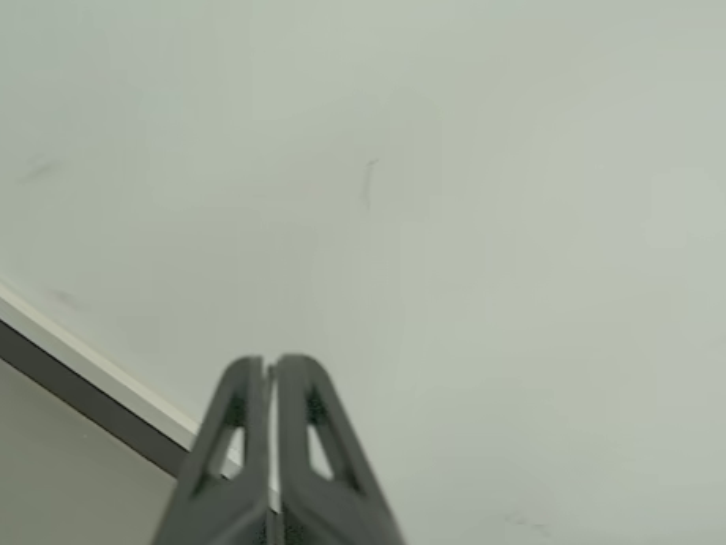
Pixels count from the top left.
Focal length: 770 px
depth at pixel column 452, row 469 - 74cm
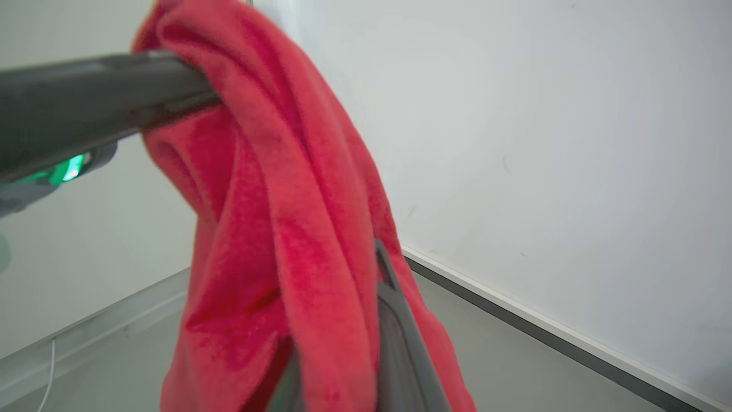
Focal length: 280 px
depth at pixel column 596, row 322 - 52cm
